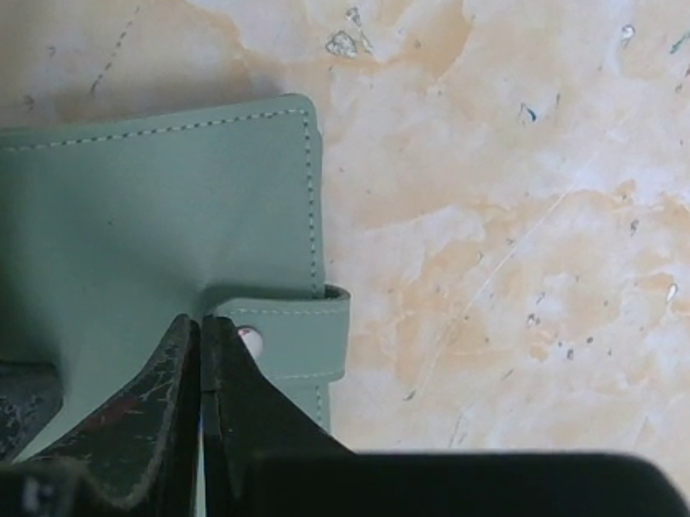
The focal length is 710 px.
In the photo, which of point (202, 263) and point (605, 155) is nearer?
point (202, 263)

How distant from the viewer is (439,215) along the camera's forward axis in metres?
0.197

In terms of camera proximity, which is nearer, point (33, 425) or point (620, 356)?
point (33, 425)

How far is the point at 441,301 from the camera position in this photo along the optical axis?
0.207 m

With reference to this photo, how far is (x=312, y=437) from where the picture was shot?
0.086 m

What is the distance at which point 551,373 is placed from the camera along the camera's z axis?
0.764 ft

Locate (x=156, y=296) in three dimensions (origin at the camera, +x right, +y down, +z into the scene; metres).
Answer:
(-0.041, 0.008, 0.151)

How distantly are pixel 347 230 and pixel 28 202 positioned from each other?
8.2 cm

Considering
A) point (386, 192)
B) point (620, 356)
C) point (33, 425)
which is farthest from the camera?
point (620, 356)

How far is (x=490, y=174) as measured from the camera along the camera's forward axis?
0.657 ft

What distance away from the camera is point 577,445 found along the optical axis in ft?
0.814

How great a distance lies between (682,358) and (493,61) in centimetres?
12.8

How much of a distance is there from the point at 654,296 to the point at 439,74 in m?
0.108

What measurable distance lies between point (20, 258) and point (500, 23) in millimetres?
131

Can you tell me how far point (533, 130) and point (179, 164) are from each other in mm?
103

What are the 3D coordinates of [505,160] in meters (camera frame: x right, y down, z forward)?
(0.042, -0.027, 0.201)

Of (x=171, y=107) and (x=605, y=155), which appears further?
(x=605, y=155)

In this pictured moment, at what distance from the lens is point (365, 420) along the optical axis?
0.209 m

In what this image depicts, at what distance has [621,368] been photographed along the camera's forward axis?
0.245m

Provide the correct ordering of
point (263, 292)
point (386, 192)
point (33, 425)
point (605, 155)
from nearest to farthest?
point (33, 425), point (263, 292), point (386, 192), point (605, 155)

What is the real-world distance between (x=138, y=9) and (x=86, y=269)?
5.8 cm

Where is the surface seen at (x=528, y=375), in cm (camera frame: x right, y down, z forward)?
(5.4, 3.5, 22.9)

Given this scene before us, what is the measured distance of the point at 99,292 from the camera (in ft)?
0.478
